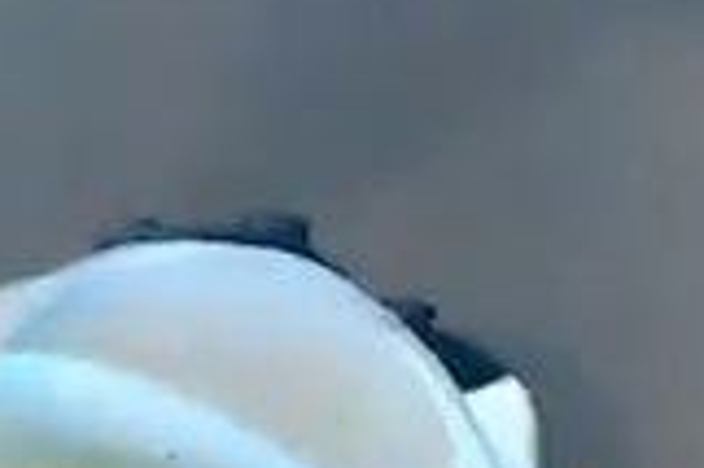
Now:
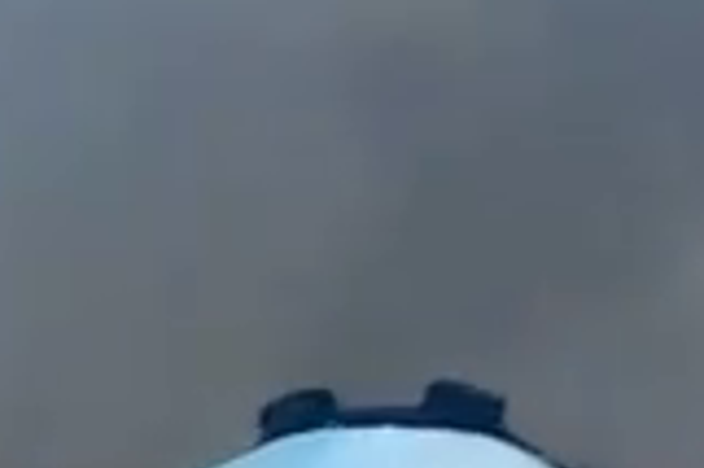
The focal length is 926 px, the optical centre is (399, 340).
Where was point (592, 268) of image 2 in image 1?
[468, 117]
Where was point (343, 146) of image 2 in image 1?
[229, 11]
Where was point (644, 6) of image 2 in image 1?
out of view
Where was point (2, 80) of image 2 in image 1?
out of view
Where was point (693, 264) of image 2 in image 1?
[567, 111]
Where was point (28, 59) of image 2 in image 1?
out of view
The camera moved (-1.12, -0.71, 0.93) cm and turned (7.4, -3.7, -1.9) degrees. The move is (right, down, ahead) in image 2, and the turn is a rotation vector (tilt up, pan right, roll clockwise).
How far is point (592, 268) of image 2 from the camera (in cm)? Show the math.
In image 1: (468, 117)
Lens distortion: small
With the camera's turn undone = (468, 117) rotated by (-7.4, 3.7, 1.9) degrees = (532, 243)
Disparity in x = 532 - 592 = -60 px
Pixels from centre = 532 - 399 = 133 px
Depth = (focal length * move right - pixels from centre * move ahead) / disparity = (926 * (-1.12) - 133 * 0.93) / (-60) = (-1037.12 - 123.69) / (-60) = -1160.81 / (-60) = 19.3 cm
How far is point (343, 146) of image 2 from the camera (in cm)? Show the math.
In image 1: (229, 11)
Lens distortion: too large to triangulate
Depth ~ 20.1 cm
